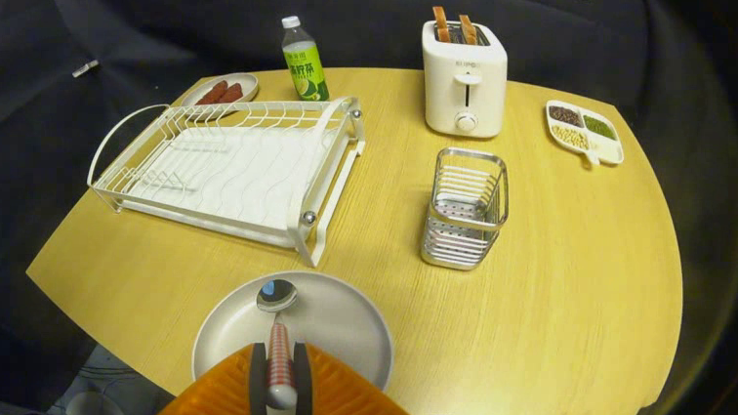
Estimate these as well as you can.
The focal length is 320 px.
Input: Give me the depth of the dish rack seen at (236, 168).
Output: 46.6 cm.
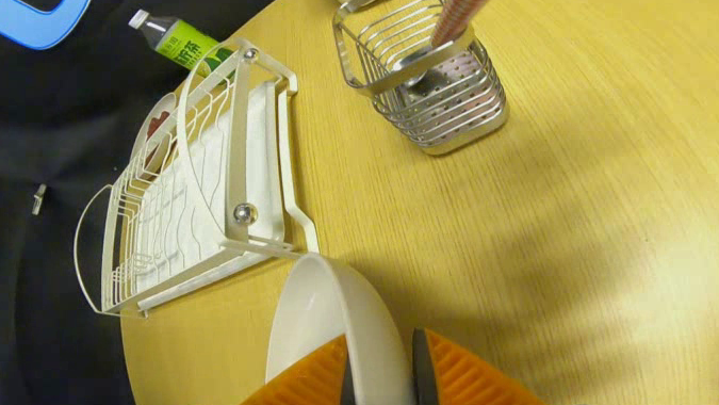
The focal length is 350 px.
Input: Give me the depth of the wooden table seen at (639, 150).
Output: 15.1 cm.
